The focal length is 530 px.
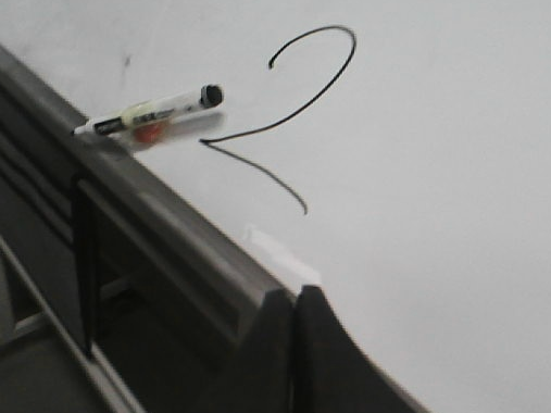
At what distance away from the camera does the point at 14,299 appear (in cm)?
121.2

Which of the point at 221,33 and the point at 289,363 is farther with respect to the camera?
the point at 221,33

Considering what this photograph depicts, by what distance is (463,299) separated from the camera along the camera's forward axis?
249 millimetres

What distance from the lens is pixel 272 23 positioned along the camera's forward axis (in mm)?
381

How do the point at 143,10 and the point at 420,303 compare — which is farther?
the point at 143,10

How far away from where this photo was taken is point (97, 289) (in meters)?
0.676

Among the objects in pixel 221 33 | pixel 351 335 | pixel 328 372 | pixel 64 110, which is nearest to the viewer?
pixel 328 372

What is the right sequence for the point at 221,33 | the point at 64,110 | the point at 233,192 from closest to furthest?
the point at 233,192 → the point at 221,33 → the point at 64,110

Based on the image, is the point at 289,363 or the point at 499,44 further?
the point at 499,44

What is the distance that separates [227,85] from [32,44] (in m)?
0.269

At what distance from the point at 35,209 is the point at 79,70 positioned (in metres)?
0.305

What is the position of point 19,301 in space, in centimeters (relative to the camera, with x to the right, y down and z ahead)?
(-56.5, 20.9, 122.4)

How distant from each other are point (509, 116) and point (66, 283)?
614mm

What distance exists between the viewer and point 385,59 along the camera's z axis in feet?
1.045

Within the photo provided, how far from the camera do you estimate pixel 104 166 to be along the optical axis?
408 millimetres

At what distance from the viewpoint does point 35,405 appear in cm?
115.6

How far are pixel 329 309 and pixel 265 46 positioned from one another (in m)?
0.307

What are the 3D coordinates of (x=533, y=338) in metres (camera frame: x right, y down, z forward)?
(0.111, 0.057, 0.229)

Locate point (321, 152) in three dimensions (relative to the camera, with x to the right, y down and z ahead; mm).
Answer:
(27, -32, 318)

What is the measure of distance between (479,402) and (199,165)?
0.222m

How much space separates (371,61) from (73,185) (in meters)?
0.367

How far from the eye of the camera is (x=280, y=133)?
0.339m

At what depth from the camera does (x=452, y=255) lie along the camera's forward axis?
25.7 cm
